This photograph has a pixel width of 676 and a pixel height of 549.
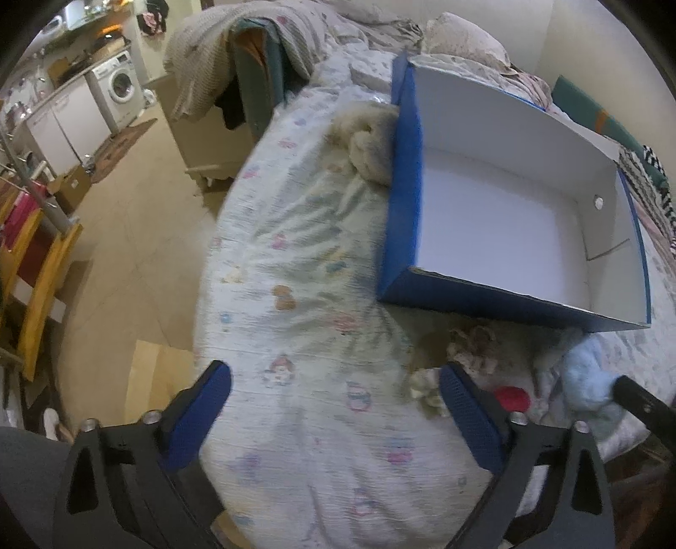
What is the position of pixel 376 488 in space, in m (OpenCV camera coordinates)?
(0.033, 0.163, 0.163)

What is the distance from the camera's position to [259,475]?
6.09 inches

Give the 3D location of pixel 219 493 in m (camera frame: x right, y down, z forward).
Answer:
(-0.090, 0.161, 0.141)

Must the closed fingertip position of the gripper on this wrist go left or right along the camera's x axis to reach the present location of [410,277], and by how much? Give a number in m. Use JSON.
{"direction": "right", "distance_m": 0.046}

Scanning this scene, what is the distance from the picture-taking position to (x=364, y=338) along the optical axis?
0.740 ft

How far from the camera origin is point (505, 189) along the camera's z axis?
282 mm

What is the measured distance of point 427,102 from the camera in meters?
0.23

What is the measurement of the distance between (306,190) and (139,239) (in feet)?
3.33

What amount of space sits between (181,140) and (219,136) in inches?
7.12

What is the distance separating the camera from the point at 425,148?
29.7 centimetres

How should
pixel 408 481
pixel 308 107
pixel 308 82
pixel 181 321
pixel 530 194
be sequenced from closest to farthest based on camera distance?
pixel 408 481
pixel 530 194
pixel 308 107
pixel 308 82
pixel 181 321

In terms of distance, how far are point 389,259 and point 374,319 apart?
0.184 ft

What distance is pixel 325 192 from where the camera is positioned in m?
0.30

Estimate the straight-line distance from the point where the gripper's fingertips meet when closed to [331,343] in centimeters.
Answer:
9.6

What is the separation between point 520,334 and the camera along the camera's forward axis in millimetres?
231

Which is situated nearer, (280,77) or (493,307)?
(493,307)

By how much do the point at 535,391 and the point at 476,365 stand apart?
10.9cm

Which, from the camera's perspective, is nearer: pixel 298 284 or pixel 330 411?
pixel 330 411

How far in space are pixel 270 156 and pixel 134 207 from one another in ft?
3.84

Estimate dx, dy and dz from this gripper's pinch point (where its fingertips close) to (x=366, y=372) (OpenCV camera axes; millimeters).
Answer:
(27, 38, 83)

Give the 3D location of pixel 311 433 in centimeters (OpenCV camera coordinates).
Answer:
(-1.9, 11.7, 18.6)

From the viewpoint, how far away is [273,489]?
5.93 inches

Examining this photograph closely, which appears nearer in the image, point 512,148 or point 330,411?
point 330,411

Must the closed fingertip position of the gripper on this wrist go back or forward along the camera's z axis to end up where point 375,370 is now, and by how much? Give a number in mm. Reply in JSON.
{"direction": "forward", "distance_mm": 83}

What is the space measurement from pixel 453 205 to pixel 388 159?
96 mm

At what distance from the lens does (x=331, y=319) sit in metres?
0.23

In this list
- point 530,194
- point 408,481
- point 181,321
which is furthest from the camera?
point 181,321
